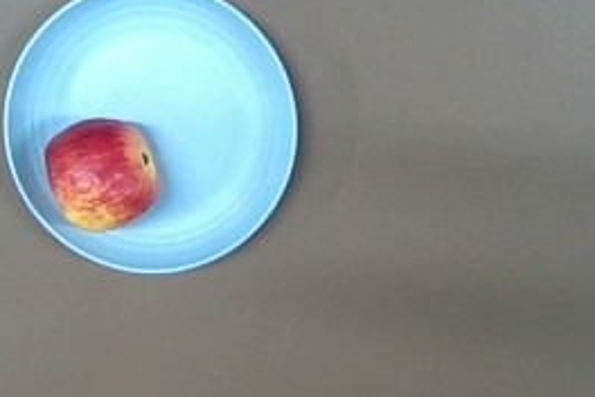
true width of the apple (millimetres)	66
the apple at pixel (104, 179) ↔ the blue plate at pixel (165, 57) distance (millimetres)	104
